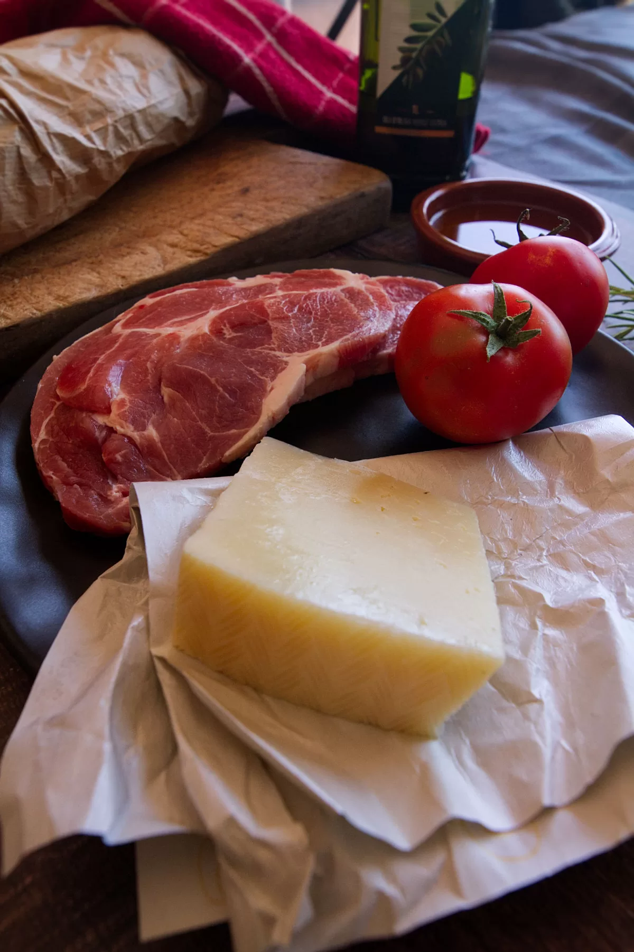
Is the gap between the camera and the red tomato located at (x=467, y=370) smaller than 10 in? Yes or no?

No

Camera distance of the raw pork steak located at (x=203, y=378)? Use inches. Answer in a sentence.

Seen from the camera, the raw pork steak located at (x=203, y=378) lies at a depth of 16.4 in.

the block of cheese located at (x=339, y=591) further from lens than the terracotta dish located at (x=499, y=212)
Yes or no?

No

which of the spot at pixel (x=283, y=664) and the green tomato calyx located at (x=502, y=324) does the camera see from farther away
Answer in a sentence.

Ranking the spot at pixel (x=283, y=664) and the green tomato calyx located at (x=502, y=324) by depth, the farther comes out as the green tomato calyx located at (x=502, y=324).

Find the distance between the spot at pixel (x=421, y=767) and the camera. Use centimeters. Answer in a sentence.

The depth of the spot at pixel (x=421, y=767) is 29.6 cm.

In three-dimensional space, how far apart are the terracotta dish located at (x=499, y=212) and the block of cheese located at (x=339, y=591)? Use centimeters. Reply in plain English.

Straight-line distance, the terracotta dish located at (x=499, y=212) to the block of cheese located at (x=339, y=591): 32.1 cm.

